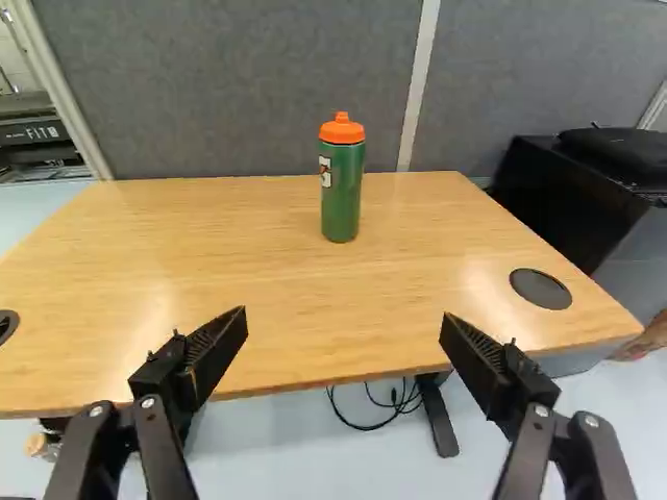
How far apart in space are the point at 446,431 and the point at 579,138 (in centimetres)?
97.4

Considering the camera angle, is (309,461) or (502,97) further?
(309,461)

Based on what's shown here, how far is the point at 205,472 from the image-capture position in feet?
2.478

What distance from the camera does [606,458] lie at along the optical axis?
0.083 metres

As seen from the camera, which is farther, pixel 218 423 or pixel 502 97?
pixel 218 423

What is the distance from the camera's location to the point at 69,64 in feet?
1.667

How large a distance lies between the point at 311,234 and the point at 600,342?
0.488m

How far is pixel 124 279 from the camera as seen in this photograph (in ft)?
1.280

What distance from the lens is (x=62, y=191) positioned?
82.58 inches

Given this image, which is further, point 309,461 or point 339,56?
point 309,461

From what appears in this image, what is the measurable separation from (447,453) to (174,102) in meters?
1.286

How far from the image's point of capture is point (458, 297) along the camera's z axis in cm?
38.7

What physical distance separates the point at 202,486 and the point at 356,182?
985mm

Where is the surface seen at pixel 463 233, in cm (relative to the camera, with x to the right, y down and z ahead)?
(25.5, -5.5, 52.5)

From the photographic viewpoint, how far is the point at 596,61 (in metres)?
0.669

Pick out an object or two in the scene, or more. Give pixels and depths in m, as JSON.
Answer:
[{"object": "grey partition", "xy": [260, 84], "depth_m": 0.601}, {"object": "wooden table", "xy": [230, 271], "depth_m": 0.413}, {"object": "green bottle", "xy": [342, 198], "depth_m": 0.421}]

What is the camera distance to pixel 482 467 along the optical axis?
2.585ft

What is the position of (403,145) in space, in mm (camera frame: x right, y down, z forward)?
(186, -349, 755)
